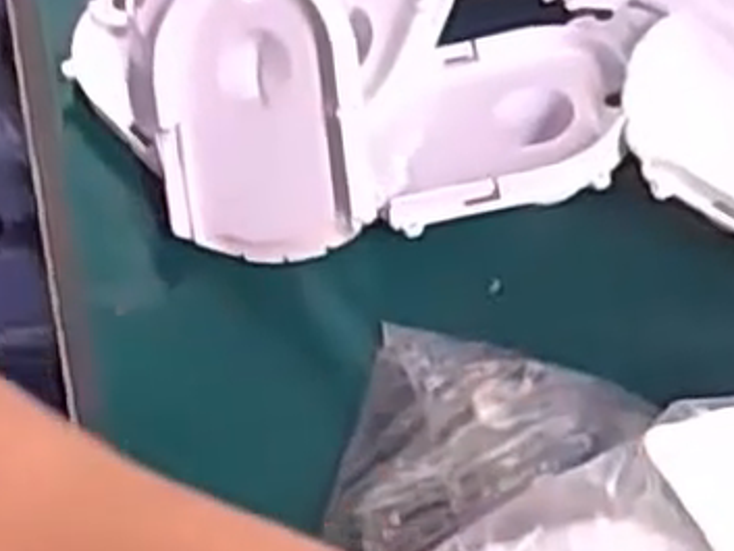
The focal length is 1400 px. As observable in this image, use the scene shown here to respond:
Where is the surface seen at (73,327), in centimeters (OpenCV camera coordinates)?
(-9.2, 1.6, 43.3)

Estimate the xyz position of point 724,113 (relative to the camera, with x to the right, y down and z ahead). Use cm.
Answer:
(10.9, -5.0, 43.6)

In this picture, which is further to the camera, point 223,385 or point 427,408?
point 223,385

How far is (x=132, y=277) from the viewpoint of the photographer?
0.43 m

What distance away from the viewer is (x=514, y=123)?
1.436 feet

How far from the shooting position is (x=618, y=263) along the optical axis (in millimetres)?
430

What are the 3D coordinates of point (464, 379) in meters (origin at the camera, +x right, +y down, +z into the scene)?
(0.028, 0.029, 0.397)

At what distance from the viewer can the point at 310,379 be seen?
438 mm

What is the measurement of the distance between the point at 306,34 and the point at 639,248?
119 millimetres

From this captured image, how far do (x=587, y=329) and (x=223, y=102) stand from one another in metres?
0.13

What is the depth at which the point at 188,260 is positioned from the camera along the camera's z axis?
430 millimetres

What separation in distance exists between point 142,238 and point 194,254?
0.76 inches

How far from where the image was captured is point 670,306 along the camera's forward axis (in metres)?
0.43

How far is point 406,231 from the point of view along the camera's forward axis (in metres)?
0.42

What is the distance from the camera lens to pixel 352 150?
400mm

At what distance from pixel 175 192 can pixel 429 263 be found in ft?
0.27

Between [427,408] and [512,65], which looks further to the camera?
[512,65]

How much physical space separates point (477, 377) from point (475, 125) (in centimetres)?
8.6

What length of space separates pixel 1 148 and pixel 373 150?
0.49 metres

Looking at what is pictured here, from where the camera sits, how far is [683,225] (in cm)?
42.2
